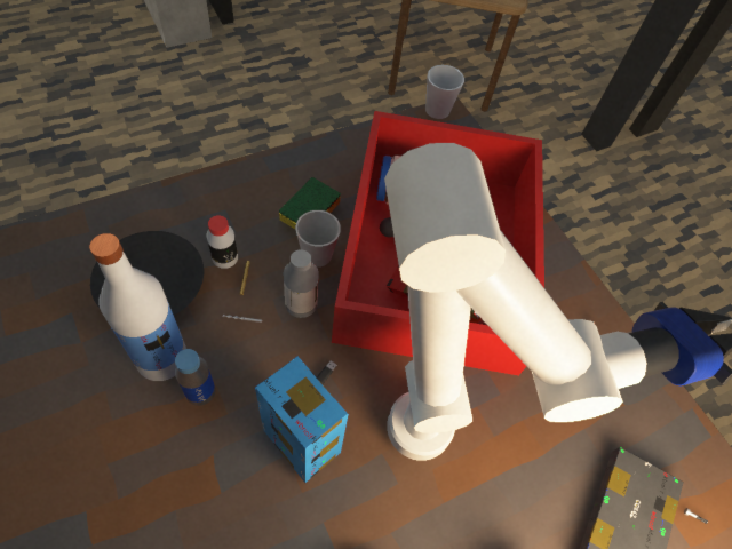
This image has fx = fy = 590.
Measured from the camera, the closer of pixel (456, 87) and the box at (301, 418) is the box at (301, 418).
Measured from the camera, the closer of the sponge at (309, 200) and the bottle at (301, 285) is the bottle.
Measured from the camera, the closer of pixel (641, 546) and pixel (501, 141) is pixel (641, 546).
Measured from the camera, the closer of pixel (685, 181) and pixel (416, 16) is pixel (685, 181).
By my estimate, pixel (176, 315) is 0.928 m from the camera.
